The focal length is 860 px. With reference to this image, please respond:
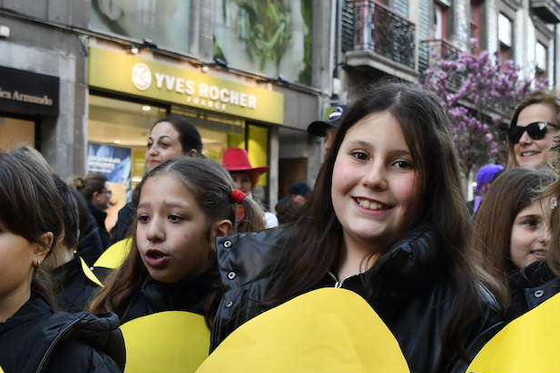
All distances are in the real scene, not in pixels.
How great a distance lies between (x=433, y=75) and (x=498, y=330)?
17.4m

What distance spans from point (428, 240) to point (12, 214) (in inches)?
34.8

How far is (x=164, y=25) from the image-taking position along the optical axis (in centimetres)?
1329

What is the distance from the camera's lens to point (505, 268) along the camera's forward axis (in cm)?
329

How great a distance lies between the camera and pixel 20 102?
10891 mm

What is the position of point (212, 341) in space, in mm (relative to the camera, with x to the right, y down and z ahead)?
(-160, 366, 2013)

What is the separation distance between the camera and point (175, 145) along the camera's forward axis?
171 inches

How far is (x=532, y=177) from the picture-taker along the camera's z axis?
3.33m

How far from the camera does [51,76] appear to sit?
11264 millimetres

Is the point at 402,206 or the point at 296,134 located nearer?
the point at 402,206

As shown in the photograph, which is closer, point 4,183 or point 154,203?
point 4,183

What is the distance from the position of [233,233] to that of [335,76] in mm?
14360

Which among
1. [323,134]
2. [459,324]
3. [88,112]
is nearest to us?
[459,324]

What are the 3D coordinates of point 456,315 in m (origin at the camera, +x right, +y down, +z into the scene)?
(0.36, 0.26, 1.74)

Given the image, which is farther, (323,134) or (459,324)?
(323,134)

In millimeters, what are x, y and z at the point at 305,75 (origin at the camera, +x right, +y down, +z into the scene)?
(489, -2031, 16181)

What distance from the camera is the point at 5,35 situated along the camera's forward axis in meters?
10.7

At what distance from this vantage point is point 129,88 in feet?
40.6

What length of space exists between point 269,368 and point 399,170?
52 cm

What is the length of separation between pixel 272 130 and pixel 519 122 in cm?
1133

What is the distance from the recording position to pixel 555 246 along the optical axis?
1.79m

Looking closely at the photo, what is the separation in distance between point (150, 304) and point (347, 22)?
49.6ft

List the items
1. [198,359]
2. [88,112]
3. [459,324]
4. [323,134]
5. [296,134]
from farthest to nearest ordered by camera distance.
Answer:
1. [296,134]
2. [88,112]
3. [323,134]
4. [198,359]
5. [459,324]
